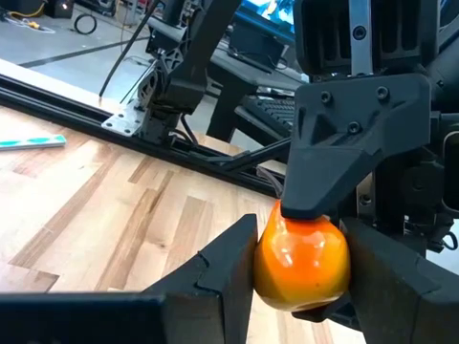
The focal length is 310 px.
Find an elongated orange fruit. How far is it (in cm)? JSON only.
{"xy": [302, 261], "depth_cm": 8.3}
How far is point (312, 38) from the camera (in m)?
0.149
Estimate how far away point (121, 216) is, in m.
0.379
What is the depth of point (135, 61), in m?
3.618
